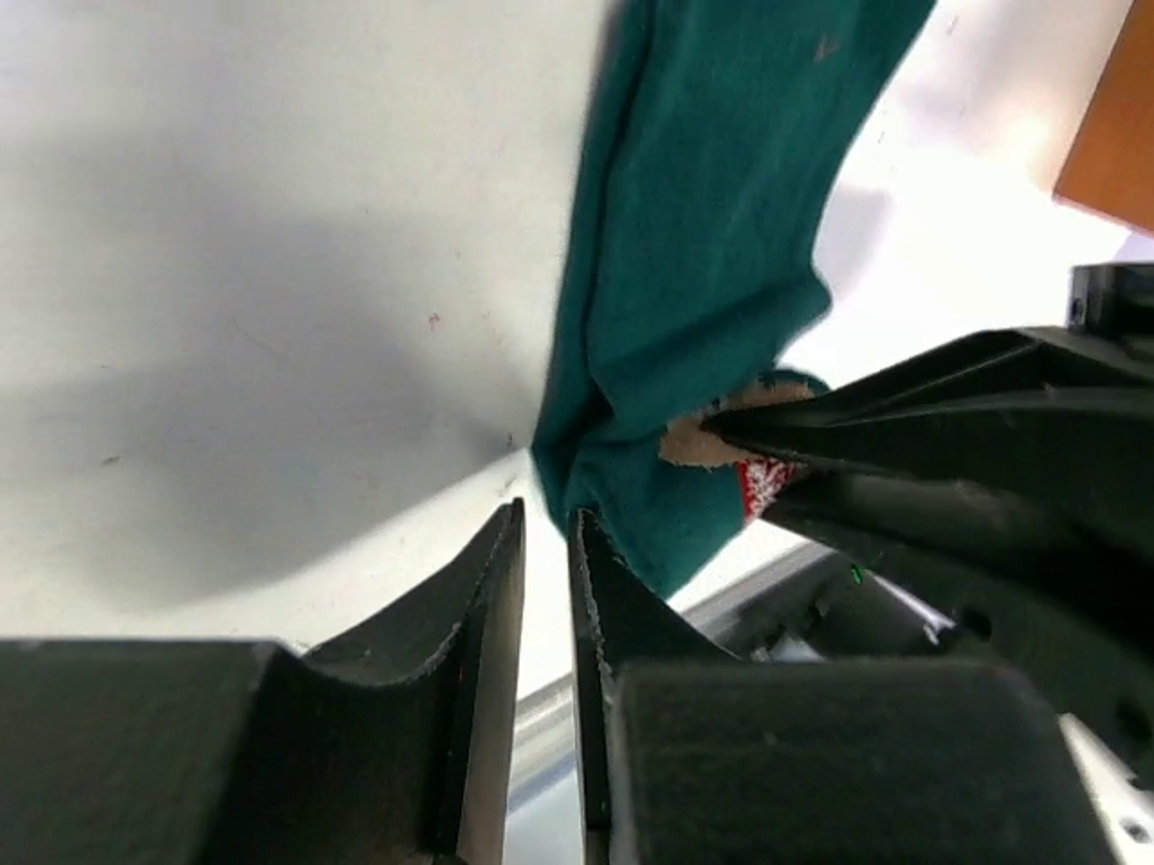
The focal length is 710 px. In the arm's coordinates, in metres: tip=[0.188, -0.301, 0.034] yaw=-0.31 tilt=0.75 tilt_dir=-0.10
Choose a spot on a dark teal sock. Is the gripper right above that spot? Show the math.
Dark teal sock: pixel (731, 103)
Spot straight below the gripper: (478, 460)
Error right in the picture: about 0.062 m
Error up in the picture: about 0.068 m
Picture right, in the arm's axes = (cos(yaw), sin(yaw)) = (cos(-0.31), sin(-0.31)) = (0.952, -0.305)
Picture up, in the arm's axes = (-sin(yaw), cos(yaw)) = (0.305, 0.952)
Move = error right * picture right + error up * picture up = 0.062 * (0.952, -0.305) + 0.068 * (0.305, 0.952) = (0.080, 0.046) m
Target = tip + move = (0.188, -0.301) + (0.080, 0.046) = (0.268, -0.255) m
Distance to move = sqrt(0.080^2 + 0.046^2) = 0.092 m
Lined up (within 0.02 m)? 0.092 >= 0.02, so no
